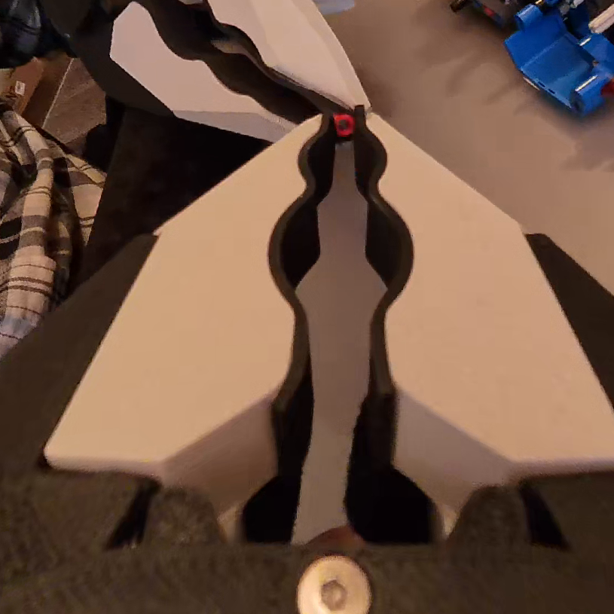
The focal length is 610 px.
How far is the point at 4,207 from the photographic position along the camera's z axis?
0.302 meters

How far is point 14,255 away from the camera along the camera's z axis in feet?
0.896

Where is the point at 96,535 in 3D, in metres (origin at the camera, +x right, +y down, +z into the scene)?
(-0.019, 0.020, 0.064)

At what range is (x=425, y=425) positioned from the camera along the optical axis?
73 millimetres

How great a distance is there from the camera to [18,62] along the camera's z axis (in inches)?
16.30

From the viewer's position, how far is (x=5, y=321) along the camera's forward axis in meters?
0.255

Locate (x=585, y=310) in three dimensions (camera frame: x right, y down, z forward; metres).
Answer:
(0.038, -0.001, 0.081)

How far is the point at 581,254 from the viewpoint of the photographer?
0.191 m

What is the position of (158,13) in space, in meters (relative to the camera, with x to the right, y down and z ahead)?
(-0.047, -0.094, 0.179)

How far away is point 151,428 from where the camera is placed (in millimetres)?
72

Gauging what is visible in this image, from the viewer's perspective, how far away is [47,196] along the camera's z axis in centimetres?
30.9

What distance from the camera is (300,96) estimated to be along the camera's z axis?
0.161m
